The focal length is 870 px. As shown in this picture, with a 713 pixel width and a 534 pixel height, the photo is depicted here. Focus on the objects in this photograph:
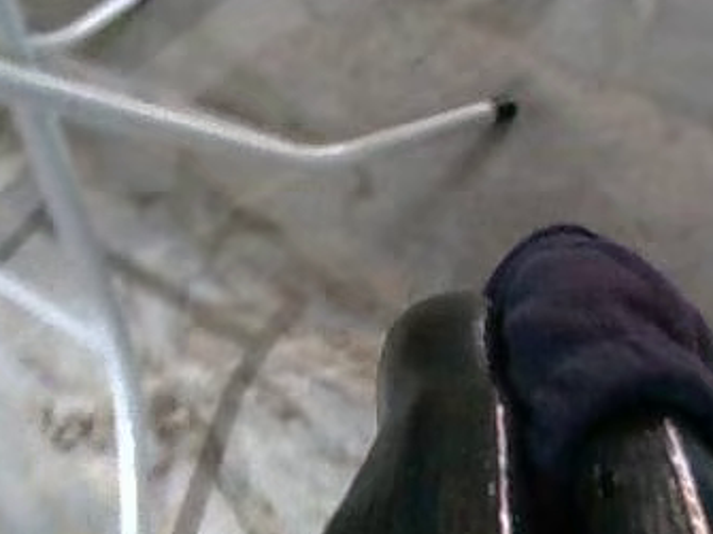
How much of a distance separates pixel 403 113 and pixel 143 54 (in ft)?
1.233

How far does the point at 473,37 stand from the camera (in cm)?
94.6

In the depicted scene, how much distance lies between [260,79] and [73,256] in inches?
16.88

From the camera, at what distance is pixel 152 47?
111.9cm

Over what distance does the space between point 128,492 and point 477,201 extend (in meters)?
0.414

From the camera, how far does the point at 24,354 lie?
961 millimetres

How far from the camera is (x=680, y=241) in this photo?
757 millimetres

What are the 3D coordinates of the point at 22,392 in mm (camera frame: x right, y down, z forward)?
(-341, 131, 938)

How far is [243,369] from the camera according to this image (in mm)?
856

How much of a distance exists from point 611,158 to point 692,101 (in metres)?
0.100

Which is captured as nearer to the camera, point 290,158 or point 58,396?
point 290,158

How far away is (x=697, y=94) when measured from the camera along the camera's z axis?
81.9 centimetres

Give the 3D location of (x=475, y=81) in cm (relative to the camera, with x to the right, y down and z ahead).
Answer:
(12.8, -19.7, 91.8)

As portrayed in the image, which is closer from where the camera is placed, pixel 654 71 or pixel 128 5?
pixel 654 71

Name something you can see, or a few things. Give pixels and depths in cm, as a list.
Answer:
- cloth [601,339]: 6.9 cm

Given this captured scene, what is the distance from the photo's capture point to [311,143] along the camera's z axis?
957 mm

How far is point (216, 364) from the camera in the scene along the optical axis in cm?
86.9
